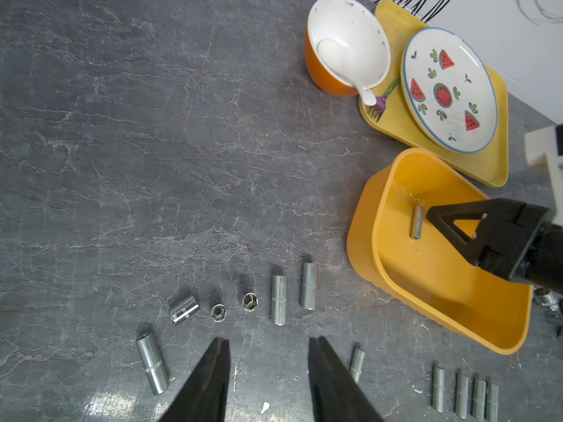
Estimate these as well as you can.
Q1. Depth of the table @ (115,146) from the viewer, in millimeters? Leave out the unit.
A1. 231

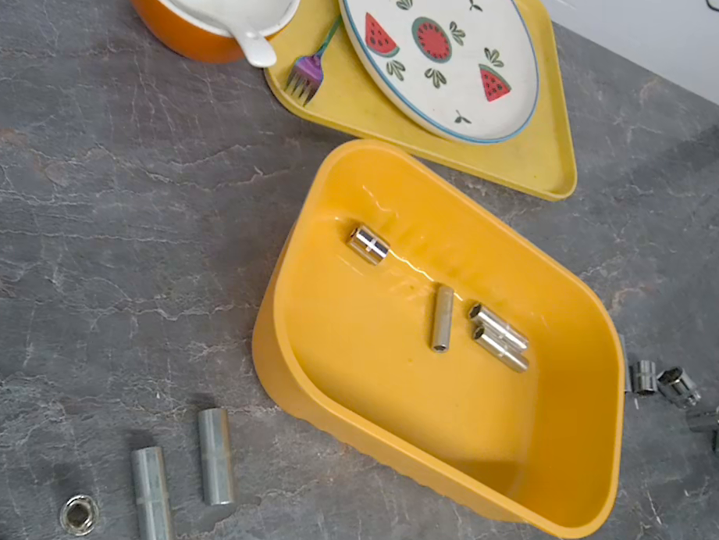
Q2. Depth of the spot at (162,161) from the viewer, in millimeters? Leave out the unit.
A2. 320

